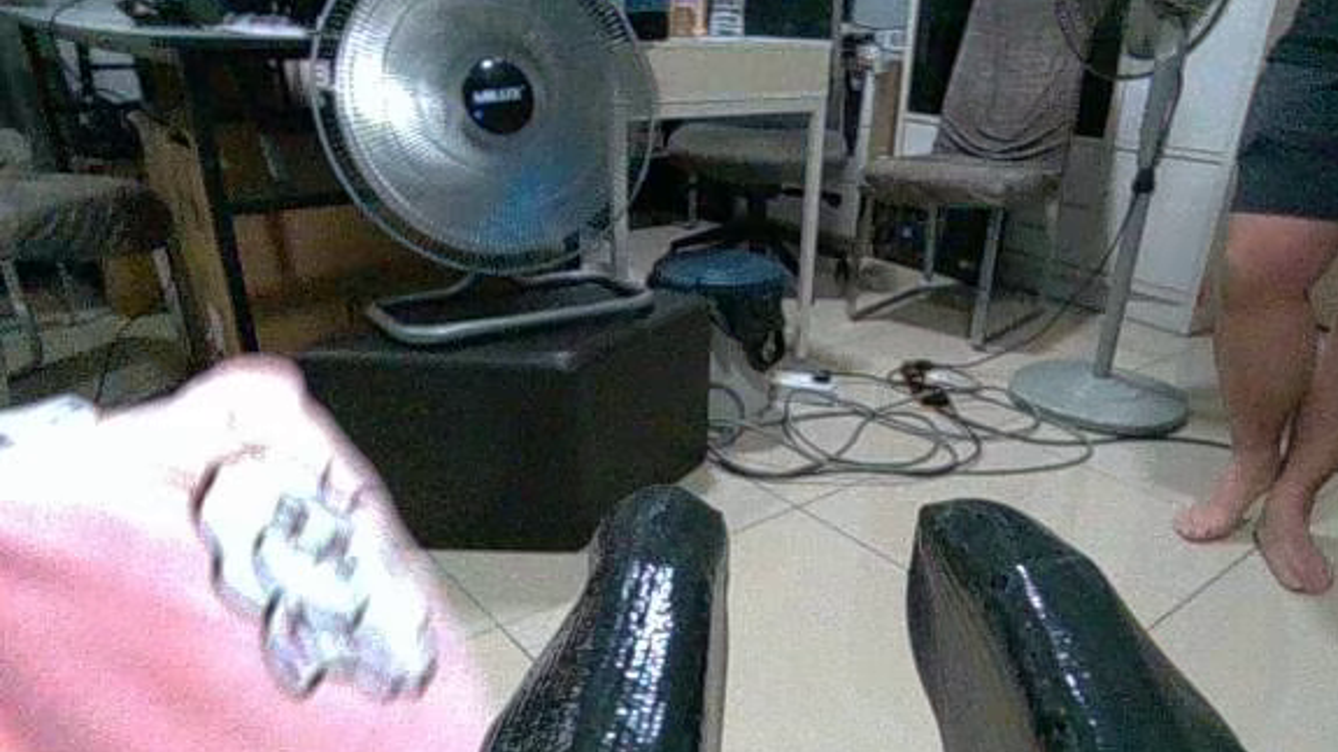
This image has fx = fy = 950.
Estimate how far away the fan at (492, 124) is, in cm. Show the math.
True span ≈ 42.1 cm
Endpoints: (329, 155), (653, 94)
Span in the image = √((653 - 329)² + (155 - 94)²) = 330 px
Depth = focal length × true span / span in the image = 950 × 42.1 / 330 = 121.2 cm
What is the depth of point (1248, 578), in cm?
126.8
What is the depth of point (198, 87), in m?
1.151
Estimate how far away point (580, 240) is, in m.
1.268
